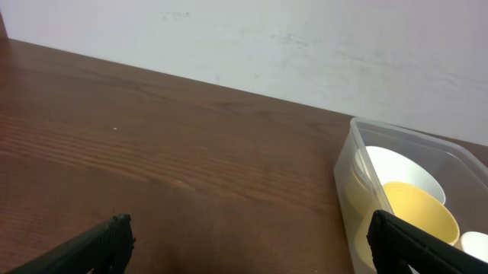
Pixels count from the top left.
The lateral shift required before the jaws line up with the yellow cup at [417, 208] is 0.187m to the right.
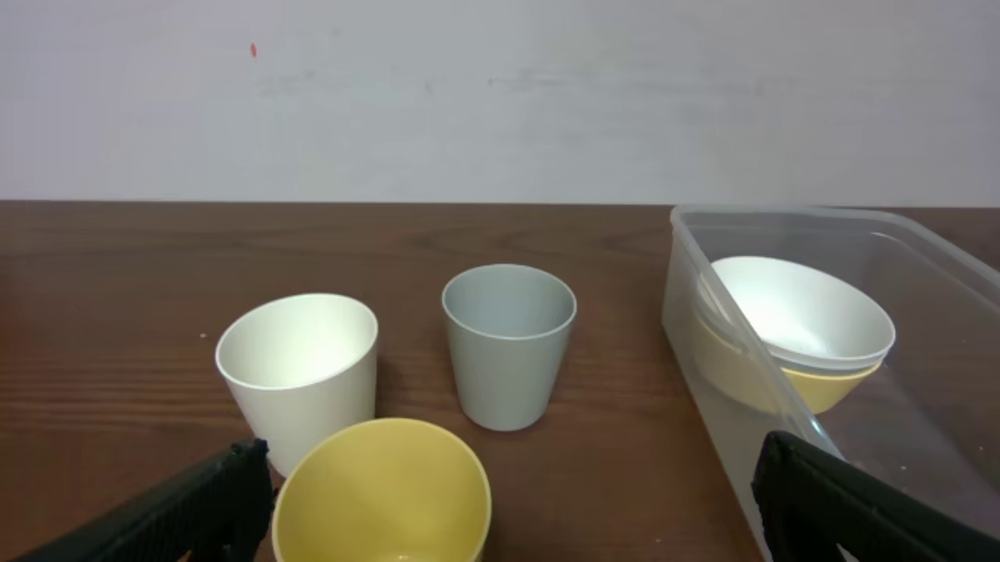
The lateral shift required before the jaws line up with the yellow cup at [383, 498] is 0.053m to the left.
